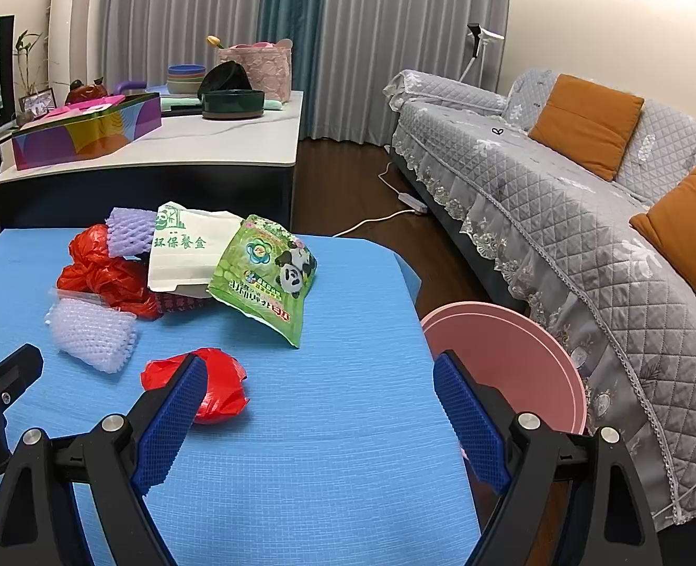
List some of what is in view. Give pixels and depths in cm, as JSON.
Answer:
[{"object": "red scrap", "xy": [216, 386], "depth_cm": 20.2}, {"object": "pink bin", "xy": [537, 349], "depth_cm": 39.5}]

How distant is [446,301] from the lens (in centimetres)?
87.5

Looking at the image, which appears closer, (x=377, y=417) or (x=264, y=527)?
(x=264, y=527)

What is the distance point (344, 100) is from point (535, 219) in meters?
1.762

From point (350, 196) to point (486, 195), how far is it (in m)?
0.676

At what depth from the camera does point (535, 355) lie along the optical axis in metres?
0.398

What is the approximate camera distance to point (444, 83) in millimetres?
1456

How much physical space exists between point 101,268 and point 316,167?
1.490 metres

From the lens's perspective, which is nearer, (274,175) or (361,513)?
(361,513)

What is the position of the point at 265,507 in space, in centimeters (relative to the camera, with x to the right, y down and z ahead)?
(-5.0, 14.6, 16.6)

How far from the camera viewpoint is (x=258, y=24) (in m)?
1.489

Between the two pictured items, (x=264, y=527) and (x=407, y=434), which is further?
(x=407, y=434)

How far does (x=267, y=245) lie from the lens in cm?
30.7

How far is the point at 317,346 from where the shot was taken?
0.933 feet

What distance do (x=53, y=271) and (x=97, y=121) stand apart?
0.228m

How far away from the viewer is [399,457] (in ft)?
0.686

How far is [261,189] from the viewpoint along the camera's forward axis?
384 mm

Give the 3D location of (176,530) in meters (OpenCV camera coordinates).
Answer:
(-0.103, 0.159, 0.136)
